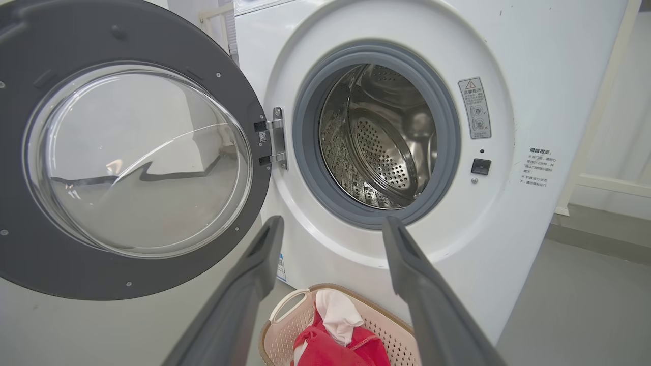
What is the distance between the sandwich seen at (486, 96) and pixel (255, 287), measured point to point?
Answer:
The camera can't see the sandwich from here.
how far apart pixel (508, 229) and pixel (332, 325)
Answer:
About 393mm
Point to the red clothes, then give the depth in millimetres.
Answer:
(325, 350), 462mm
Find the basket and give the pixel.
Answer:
(381, 325)
